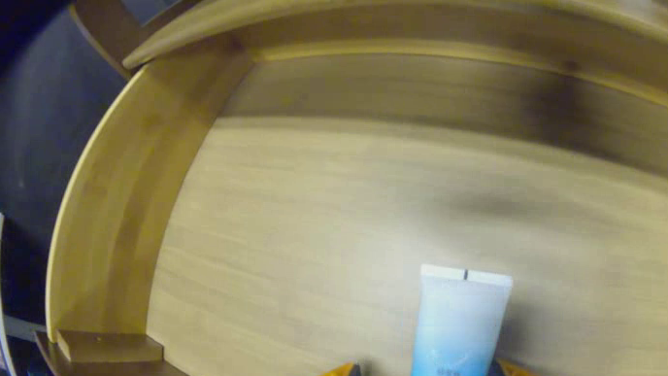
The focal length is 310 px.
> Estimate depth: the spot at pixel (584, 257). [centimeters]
12.1 cm from the camera.
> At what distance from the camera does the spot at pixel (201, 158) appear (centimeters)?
Roughly 25.1 cm.
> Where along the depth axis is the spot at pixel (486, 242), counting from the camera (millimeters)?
145 mm or so.
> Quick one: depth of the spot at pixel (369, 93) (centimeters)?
Approximately 22.1 cm.
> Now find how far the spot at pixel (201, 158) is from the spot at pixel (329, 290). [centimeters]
~17.3 cm
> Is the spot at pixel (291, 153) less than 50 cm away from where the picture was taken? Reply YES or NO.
YES
